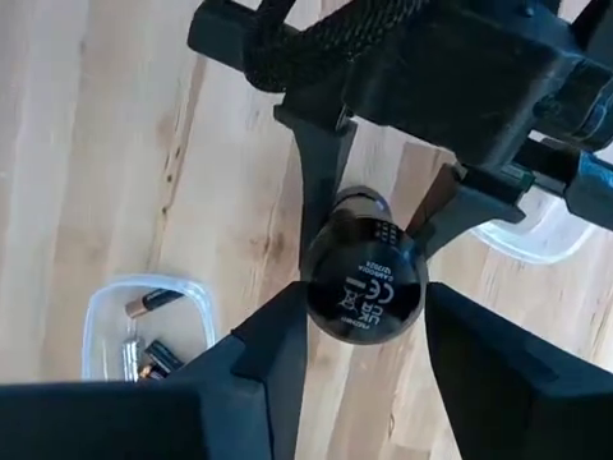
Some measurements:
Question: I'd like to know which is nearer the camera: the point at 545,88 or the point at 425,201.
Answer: point at 545,88

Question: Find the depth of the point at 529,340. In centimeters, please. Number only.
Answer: 7.0

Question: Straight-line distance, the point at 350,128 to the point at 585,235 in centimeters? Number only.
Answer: 25.3

